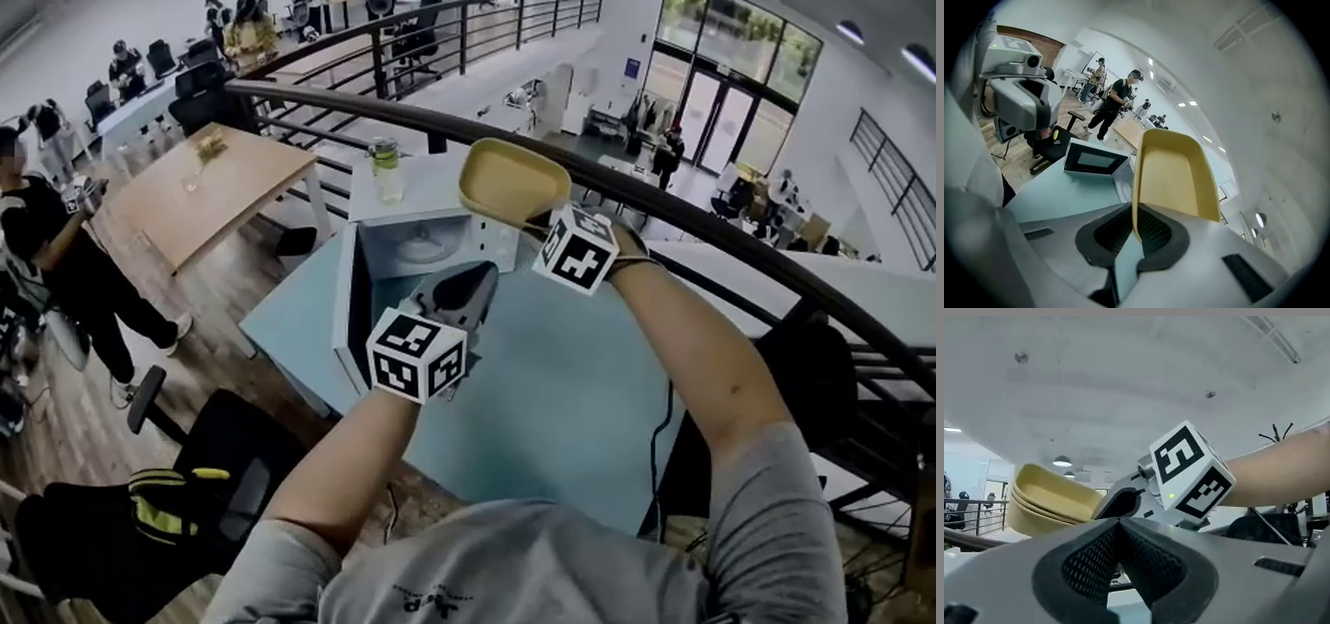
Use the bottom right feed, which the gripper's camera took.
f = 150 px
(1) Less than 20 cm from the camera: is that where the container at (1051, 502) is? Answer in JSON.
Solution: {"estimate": false}
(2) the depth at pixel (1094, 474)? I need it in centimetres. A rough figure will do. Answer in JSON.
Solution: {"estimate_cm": 692}
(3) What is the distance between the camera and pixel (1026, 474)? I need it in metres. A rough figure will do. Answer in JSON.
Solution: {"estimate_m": 0.23}
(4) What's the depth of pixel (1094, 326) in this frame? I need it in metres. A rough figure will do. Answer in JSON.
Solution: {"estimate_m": 1.59}
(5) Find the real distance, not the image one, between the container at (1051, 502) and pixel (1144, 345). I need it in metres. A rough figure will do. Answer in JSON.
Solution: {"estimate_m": 2.77}
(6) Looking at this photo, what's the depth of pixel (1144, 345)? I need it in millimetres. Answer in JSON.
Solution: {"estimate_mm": 2031}
